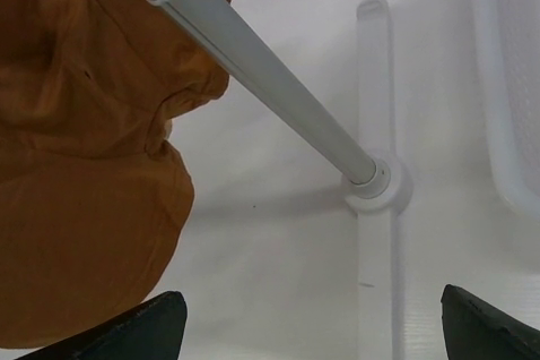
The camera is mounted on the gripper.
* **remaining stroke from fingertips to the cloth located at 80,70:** 4.8 in
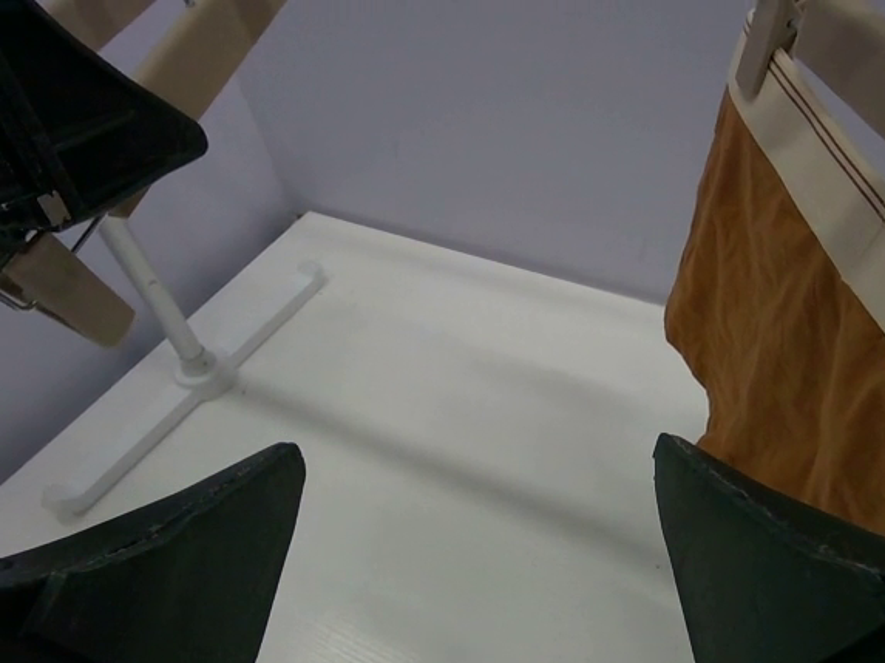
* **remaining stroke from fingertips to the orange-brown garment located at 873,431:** 1.5 in
